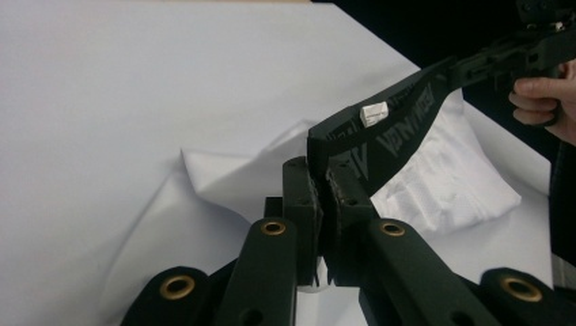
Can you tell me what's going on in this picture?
A black gripper in the foreground and another held by a hand at the right are stretching a dark lettered band attached to white fabric.
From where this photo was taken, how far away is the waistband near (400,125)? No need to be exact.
Roughly 21 centimeters.
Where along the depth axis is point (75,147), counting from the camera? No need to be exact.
Roughly 18 centimeters.
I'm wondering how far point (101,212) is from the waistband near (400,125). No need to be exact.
Roughly 19 centimeters.
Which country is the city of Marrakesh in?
Morocco
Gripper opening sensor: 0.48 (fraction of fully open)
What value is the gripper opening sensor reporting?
0.48 of fully open
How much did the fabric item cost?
I can't tell its price from the photo.
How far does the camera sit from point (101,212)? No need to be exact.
Roughly 16 centimeters.
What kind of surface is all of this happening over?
A plain white surface
